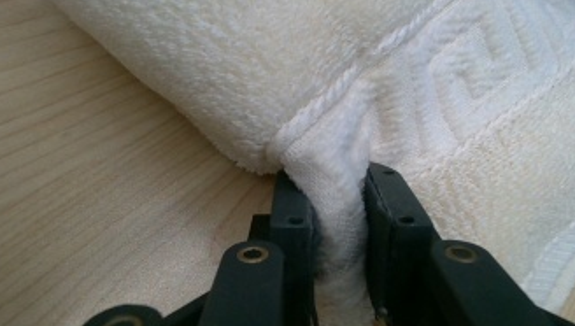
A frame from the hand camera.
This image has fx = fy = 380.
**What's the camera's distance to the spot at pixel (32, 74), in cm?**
12.5 centimeters

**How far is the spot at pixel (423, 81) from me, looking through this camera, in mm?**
106 millimeters

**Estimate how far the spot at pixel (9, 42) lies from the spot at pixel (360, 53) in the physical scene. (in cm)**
11.5 centimeters

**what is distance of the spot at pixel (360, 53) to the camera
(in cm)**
9.9 centimeters

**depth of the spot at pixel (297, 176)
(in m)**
0.089 meters

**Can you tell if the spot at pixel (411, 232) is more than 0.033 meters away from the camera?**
Yes

